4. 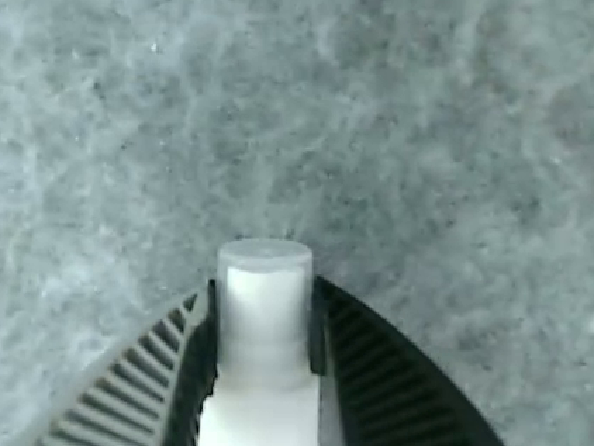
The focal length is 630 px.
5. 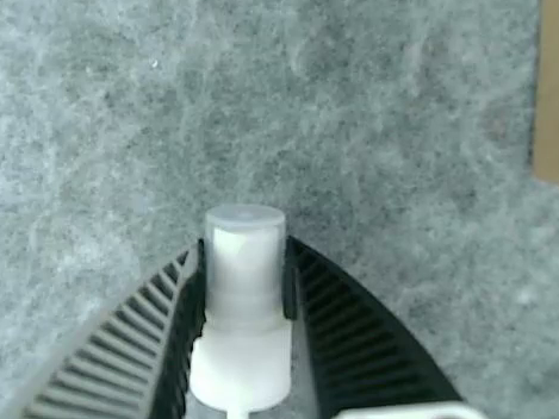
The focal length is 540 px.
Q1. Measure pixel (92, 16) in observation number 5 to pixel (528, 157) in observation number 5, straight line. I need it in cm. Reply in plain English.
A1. The actual distance between pixel (92, 16) in observation number 5 and pixel (528, 157) in observation number 5 is close to 10.0 cm.

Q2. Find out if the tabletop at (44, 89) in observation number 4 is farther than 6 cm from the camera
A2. yep

